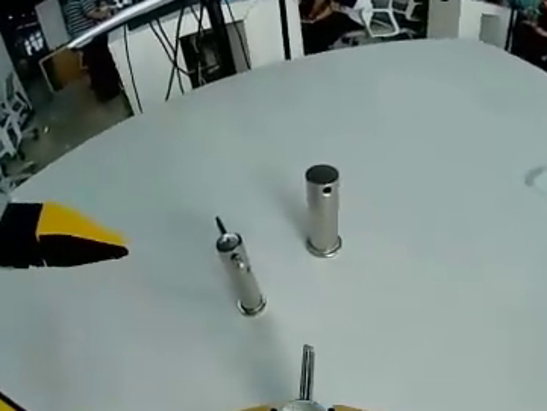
point 125,270/point 246,393 farther from lens: Point 125,270.
point 246,235/point 328,208 farther from lens: Point 246,235.
point 179,288/point 252,346 farther from lens: Point 179,288.
camera depth of point 494,258: 20 centimeters.
